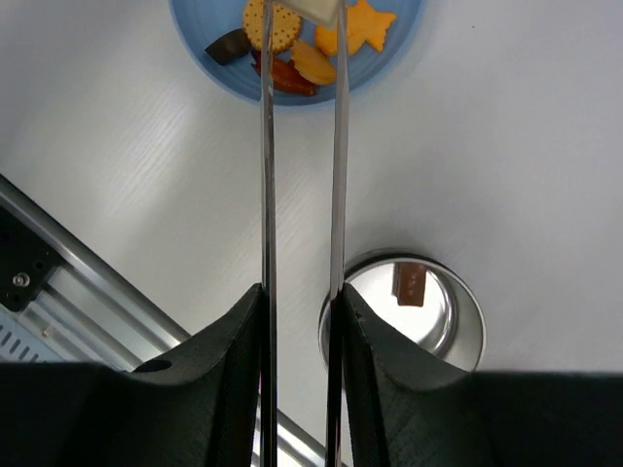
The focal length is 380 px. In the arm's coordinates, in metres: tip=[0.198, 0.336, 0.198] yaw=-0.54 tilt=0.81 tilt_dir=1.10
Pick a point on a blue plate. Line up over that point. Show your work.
Blue plate: at (201, 19)
Going straight down, the gripper lands at: (320, 246)
Offset right in the picture ~ -0.098 m
Offset up in the picture ~ 0.187 m
Picture right, in the arm's axes = (cos(yaw), sin(yaw)) = (cos(-0.54), sin(-0.54)) = (0.858, -0.514)
Picture up, in the arm's axes = (-sin(yaw), cos(yaw)) = (0.514, 0.858)
Move = offset right * picture right + offset up * picture up = -0.098 * (0.858, -0.514) + 0.187 * (0.514, 0.858) = (0.012, 0.211) m
Target = tip + move = (0.198, 0.336) + (0.012, 0.211) = (0.210, 0.547) m
Length of the move = sqrt(0.012**2 + 0.211**2) = 0.211 m
Already lined up (within 0.02 m)? 0.211 >= 0.02, so no
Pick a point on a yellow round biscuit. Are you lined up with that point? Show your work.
Yellow round biscuit: at (286, 21)
Going straight down, the gripper lands at: (320, 246)
Offset right in the picture ~ -0.027 m
Offset up in the picture ~ 0.180 m
Picture right, in the arm's axes = (cos(yaw), sin(yaw)) = (cos(-0.54), sin(-0.54)) = (0.858, -0.514)
Picture up, in the arm's axes = (-sin(yaw), cos(yaw)) = (0.514, 0.858)
Move = offset right * picture right + offset up * picture up = -0.027 * (0.858, -0.514) + 0.180 * (0.514, 0.858) = (0.069, 0.168) m
Target = tip + move = (0.198, 0.336) + (0.069, 0.168) = (0.267, 0.504) m
Length of the move = sqrt(0.069**2 + 0.168**2) = 0.182 m
Lined up (within 0.02 m)? 0.182 >= 0.02, so no
